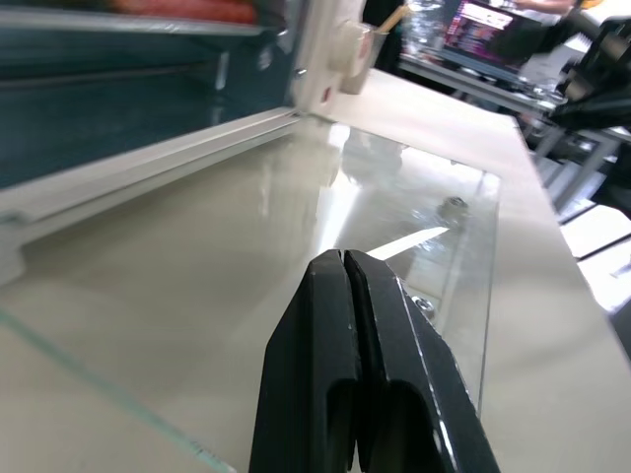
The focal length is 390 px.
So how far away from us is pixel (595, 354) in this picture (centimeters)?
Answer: 21.4 cm
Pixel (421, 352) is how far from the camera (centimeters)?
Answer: 6.2 cm
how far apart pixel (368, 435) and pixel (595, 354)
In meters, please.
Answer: 0.216 m
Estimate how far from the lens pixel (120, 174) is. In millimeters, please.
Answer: 161 mm
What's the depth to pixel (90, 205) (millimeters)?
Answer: 150 mm
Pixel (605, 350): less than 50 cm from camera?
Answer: yes
